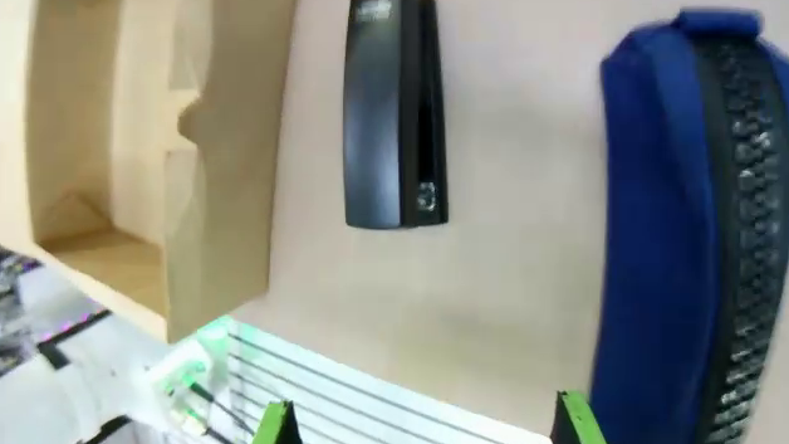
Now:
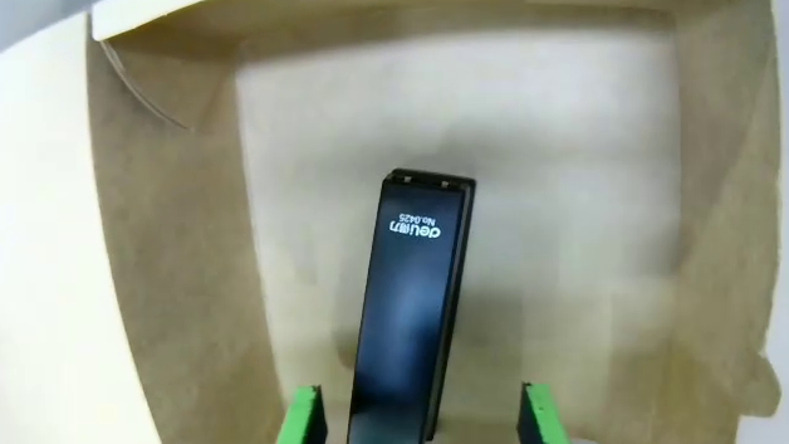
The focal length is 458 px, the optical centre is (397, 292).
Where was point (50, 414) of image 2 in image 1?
out of view
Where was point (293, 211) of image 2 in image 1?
[132, 40]
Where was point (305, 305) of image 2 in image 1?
[128, 92]
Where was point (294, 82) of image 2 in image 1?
out of view
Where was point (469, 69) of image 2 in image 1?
out of view
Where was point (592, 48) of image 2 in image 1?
out of view
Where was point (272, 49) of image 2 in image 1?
out of view
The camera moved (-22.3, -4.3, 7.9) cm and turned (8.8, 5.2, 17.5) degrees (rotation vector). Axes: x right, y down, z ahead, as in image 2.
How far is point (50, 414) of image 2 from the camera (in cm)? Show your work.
In image 1: out of view, so can't triangulate
Estimated depth: about 14.6 cm
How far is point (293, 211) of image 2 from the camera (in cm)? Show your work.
In image 1: (132, 40)
Lens distortion: too large to triangulate
Estimated depth: about 18.9 cm
